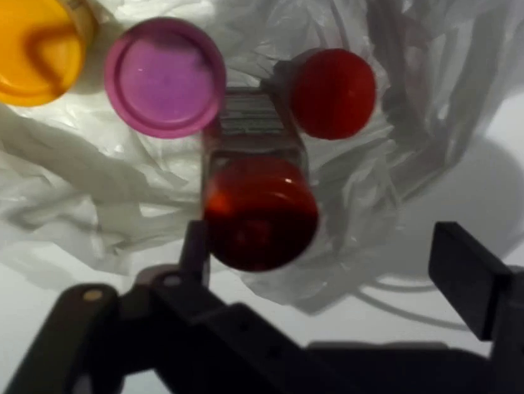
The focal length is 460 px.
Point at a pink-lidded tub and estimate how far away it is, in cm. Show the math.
Position in the image: (165, 76)
Endpoints: (104, 78), (226, 78)
Size in pixels = 226 - 104 = 122 px
Actual size ≈ 5.0 cm
Depth = focal length * actual size / size in pixels = 460 * 5.0 / 122 = 18.9 cm
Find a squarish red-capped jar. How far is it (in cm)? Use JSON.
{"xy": [260, 196], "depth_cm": 15.8}
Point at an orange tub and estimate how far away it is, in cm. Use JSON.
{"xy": [17, 36], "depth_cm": 18.3}
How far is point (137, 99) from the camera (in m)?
0.20
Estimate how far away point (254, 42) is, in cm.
23.5
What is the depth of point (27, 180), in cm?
19.3
